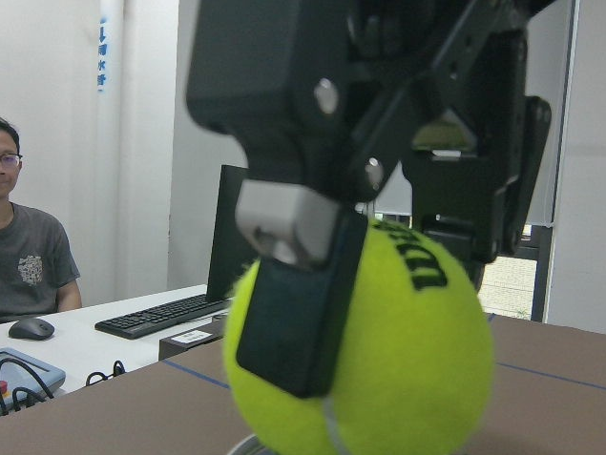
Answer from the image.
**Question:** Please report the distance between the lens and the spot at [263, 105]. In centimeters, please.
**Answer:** 7.3 cm

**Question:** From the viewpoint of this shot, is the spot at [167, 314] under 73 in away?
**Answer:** Yes

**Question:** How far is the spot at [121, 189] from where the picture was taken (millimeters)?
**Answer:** 2476 mm

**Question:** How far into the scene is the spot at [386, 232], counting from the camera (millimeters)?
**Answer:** 107 mm

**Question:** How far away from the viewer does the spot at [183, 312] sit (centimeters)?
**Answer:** 132.0 cm

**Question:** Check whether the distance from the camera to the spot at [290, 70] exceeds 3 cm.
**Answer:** Yes

